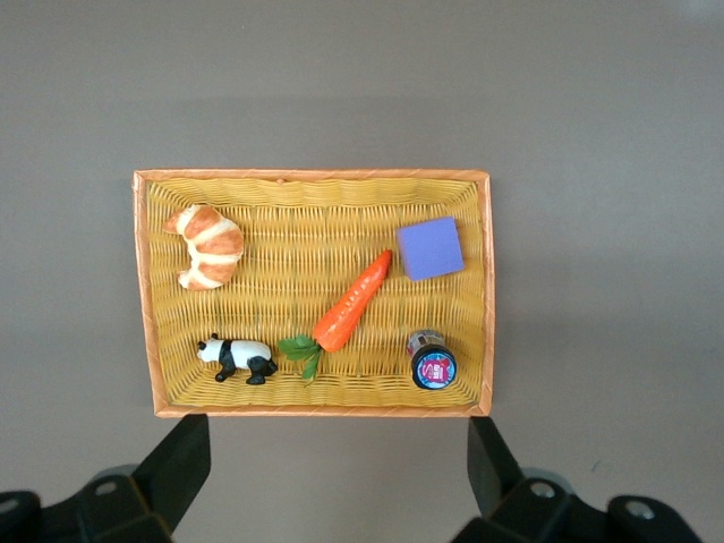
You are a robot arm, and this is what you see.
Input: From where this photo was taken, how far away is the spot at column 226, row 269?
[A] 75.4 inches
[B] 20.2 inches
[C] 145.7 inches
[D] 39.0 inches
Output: [B]
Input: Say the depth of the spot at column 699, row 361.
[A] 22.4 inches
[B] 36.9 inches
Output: [A]
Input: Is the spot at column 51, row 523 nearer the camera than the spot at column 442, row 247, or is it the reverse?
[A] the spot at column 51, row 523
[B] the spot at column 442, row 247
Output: [A]
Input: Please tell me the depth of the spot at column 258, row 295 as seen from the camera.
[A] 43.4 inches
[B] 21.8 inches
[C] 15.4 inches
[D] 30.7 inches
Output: [B]
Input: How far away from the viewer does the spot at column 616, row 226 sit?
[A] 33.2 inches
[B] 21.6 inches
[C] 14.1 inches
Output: [B]
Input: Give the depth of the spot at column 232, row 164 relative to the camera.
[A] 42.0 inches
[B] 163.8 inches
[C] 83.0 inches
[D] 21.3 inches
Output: [D]
